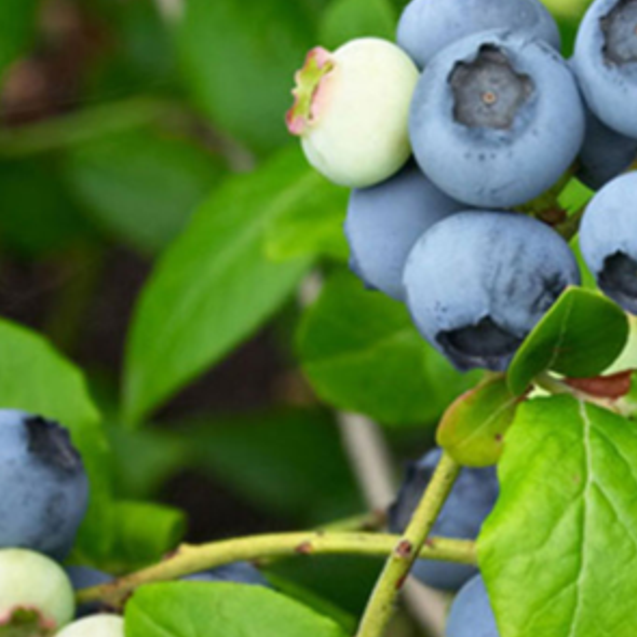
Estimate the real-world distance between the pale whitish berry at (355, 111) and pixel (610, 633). 5.0 cm
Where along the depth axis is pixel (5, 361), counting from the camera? 32.4 cm
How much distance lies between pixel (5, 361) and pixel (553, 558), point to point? 11.3 cm
